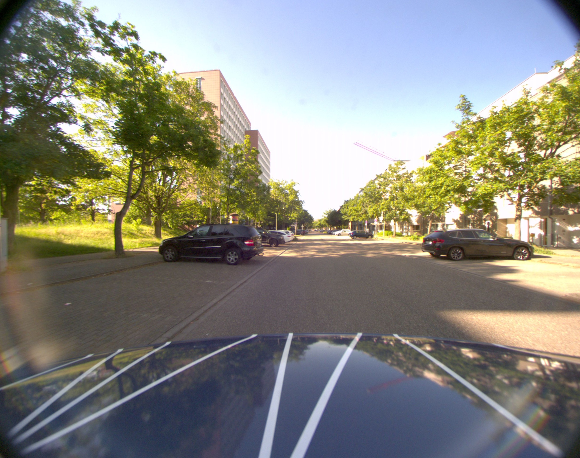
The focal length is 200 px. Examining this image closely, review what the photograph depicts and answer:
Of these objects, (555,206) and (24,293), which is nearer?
(24,293)

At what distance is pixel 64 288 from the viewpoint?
5.37 m

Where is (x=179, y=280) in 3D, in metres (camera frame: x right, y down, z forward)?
(-3.48, 1.54, 6.35)

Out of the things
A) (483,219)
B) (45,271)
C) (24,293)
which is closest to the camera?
(24,293)

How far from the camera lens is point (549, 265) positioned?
28.2ft

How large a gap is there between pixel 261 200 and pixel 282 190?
10.4 metres

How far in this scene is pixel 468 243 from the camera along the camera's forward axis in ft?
31.3

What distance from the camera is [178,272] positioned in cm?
758

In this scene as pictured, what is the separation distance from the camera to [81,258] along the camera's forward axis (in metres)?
9.96

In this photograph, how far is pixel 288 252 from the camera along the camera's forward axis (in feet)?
49.1

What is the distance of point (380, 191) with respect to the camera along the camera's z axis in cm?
3003

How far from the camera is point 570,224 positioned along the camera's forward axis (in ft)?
49.1

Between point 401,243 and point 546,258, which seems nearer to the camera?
point 546,258

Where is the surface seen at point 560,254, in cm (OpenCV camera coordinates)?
(1491, 127, 1128)

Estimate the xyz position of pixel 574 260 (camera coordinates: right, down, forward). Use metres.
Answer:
(13.03, 1.33, 9.38)

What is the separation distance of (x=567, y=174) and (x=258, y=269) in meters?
14.7

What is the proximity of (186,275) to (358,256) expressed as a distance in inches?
369

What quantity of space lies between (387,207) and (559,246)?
57.9 ft

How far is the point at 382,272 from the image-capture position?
7747mm

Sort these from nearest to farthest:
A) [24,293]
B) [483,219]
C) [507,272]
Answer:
[24,293], [507,272], [483,219]

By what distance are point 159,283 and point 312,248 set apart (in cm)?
1281

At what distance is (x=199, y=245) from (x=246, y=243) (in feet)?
6.67

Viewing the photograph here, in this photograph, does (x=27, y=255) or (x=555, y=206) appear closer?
(x=27, y=255)
